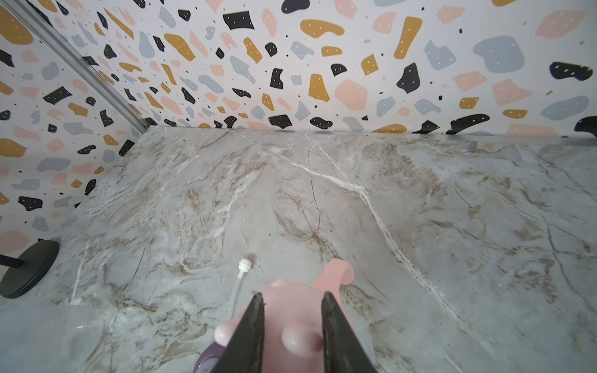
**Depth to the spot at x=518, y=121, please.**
31.0 centimeters

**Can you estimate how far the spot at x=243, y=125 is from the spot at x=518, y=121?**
52.8 centimeters

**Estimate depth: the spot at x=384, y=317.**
23.5 centimeters

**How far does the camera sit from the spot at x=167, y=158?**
54.9 centimeters

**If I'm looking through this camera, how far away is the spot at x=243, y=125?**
54.8 centimeters

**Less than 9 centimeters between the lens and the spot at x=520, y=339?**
No

